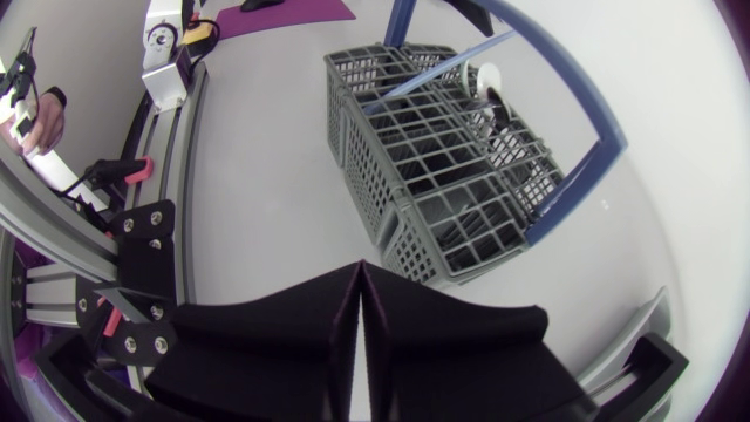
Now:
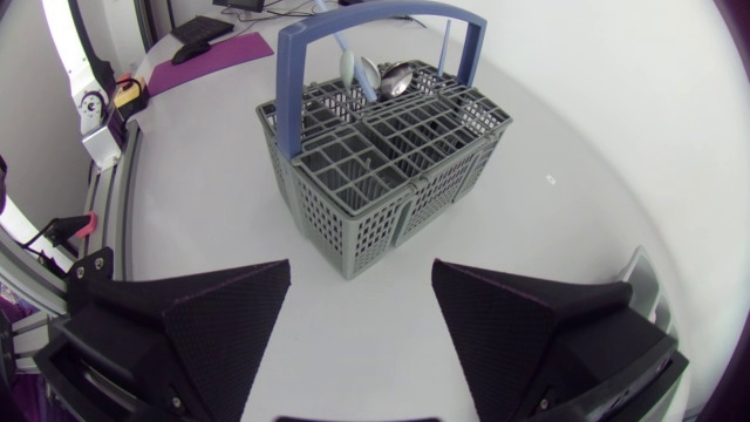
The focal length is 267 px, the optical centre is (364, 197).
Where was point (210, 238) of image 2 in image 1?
[288, 203]
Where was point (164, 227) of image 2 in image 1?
[231, 183]
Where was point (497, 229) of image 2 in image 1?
[559, 242]
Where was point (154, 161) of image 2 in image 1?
[219, 108]
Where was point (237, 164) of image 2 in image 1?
[321, 128]
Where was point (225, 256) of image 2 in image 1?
[306, 225]
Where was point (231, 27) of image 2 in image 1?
out of view
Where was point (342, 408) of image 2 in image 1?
hidden
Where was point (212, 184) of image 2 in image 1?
[292, 145]
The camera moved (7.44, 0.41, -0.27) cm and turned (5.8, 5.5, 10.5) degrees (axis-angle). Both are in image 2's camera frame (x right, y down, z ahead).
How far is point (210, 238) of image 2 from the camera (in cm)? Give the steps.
Match in image 1: (288, 203)
Lens distortion: too large to triangulate
Depth ~ 26.4 cm
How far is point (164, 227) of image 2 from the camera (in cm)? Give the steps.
Match in image 1: (231, 183)
Lens distortion: too large to triangulate
Depth ~ 26.3 cm
